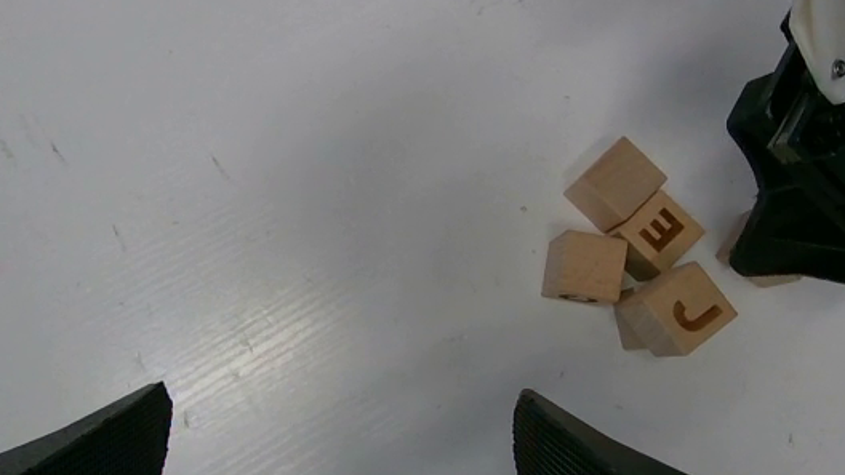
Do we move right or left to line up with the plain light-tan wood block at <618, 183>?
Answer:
right
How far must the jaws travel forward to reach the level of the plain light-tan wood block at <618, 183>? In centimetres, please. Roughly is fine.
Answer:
16 cm
